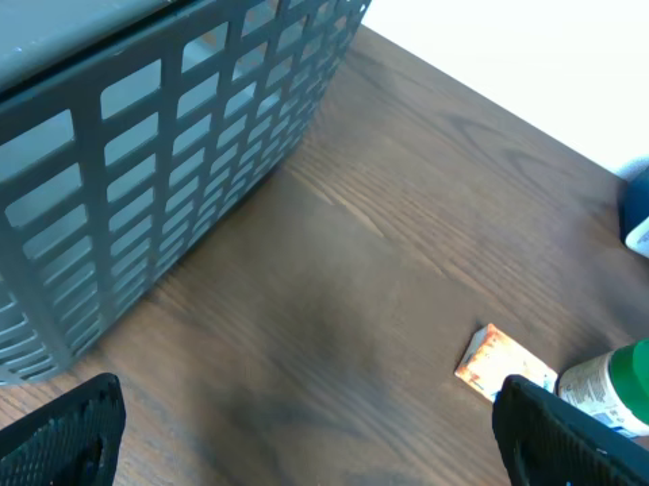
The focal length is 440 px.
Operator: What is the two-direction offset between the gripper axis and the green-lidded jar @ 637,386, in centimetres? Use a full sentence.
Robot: Aligning the claw with the green-lidded jar @ 637,386 in the gripper frame takes 24.8 cm to the right and 16.8 cm down.
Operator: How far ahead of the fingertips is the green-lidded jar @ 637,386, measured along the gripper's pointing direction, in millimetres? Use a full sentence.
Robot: Moving straight along its axis, the tool tip reaches the level of the green-lidded jar @ 637,386 after 175 mm.
